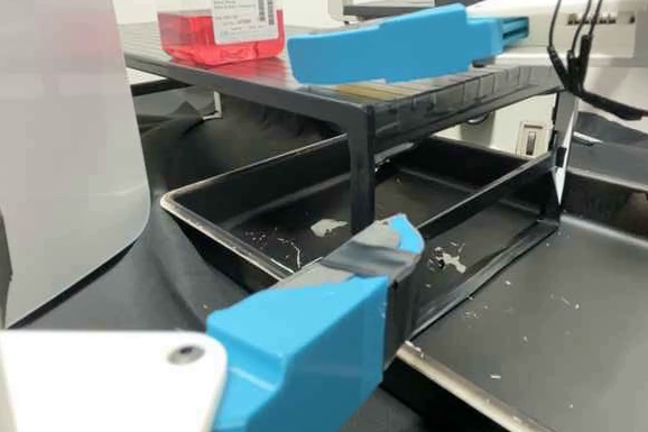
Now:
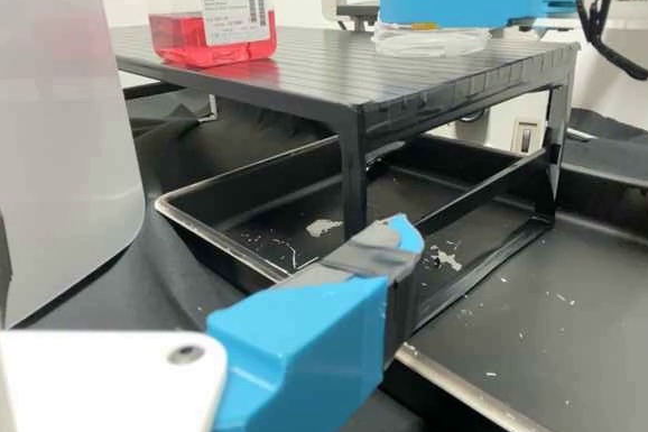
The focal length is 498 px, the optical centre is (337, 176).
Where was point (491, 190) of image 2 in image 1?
[497, 192]
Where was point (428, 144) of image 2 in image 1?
[436, 145]
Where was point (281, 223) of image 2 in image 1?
[287, 222]
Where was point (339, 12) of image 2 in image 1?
[345, 12]
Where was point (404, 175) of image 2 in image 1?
[412, 177]
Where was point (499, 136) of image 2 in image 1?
[504, 138]
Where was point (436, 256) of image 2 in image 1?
[441, 257]
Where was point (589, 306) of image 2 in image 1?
[593, 310]
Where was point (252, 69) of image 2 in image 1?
[260, 67]
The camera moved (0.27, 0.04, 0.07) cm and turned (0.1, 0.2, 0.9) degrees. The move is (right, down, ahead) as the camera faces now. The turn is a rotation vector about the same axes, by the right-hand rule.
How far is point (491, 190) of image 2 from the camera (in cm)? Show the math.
Match in image 1: (497, 192)
Lens distortion: small
Corrected for the turn = (497, 192) rotated by (-0.1, -0.2, -0.9) degrees = (495, 190)
Shift in x = 495 - 491 = 4 px, too small to triangulate
Estimated depth ≈ 34.7 cm
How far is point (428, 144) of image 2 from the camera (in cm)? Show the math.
Match in image 1: (436, 145)
Lens distortion: small
Corrected for the turn = (436, 145) rotated by (-0.1, -0.2, -0.9) degrees = (434, 144)
Shift in x = 434 - 428 = 6 px, too small to triangulate
Estimated depth ≈ 53.3 cm
